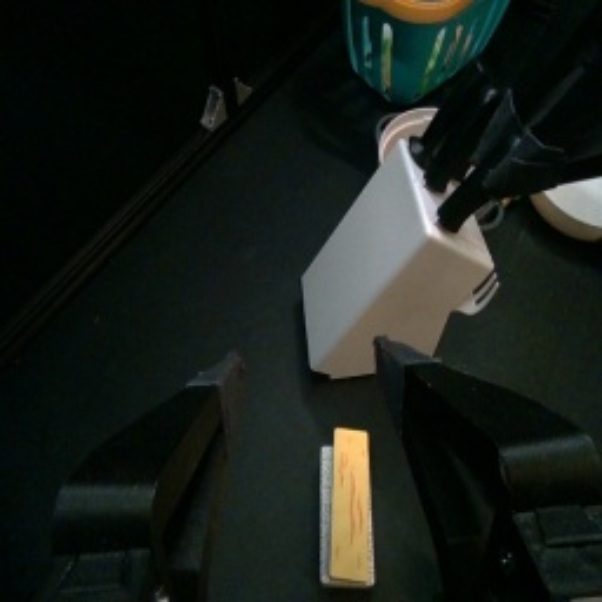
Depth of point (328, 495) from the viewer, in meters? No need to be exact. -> Somewhere near 0.24 meters.
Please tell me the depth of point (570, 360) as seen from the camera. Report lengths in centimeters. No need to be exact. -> Estimated at 28 centimeters.
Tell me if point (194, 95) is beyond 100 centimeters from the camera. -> no
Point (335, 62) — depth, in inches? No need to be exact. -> 18 inches from the camera.
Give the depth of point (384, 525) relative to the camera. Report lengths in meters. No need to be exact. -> Estimated at 0.24 meters.
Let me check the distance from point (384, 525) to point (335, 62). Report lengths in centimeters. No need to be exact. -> They're about 41 centimeters apart.
